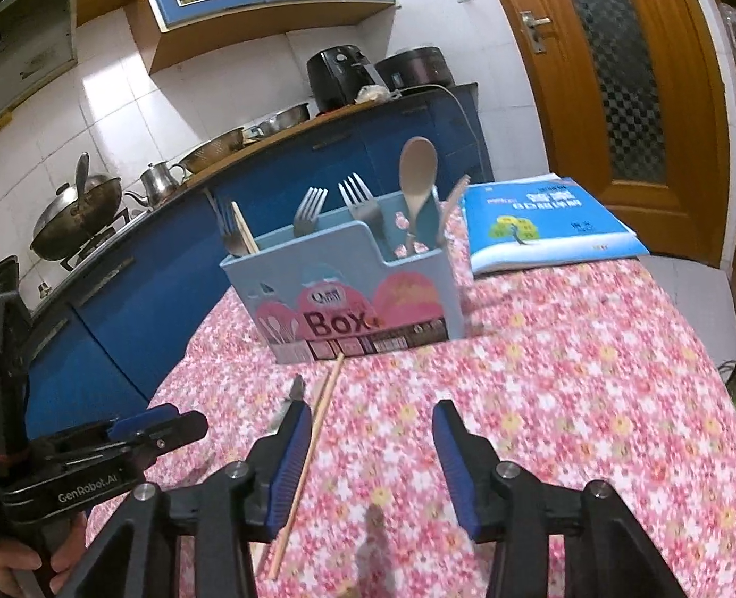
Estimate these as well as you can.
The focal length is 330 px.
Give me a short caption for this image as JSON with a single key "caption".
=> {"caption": "Gripper facing a utensil box on a floral tablecloth in a kitchen"}
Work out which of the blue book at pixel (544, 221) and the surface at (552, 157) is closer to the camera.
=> The blue book at pixel (544, 221)
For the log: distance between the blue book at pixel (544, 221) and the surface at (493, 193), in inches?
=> 5.3 in
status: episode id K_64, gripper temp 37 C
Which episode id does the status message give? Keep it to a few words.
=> Episode K_64
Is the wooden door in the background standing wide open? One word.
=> No
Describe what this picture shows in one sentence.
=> A black two-fingered gripper reaches over a table with a pink floral cloth, where a light blue box holds forks and a wooden spoon, with chopsticks and a blue book nearby and a kitchen counter behind.
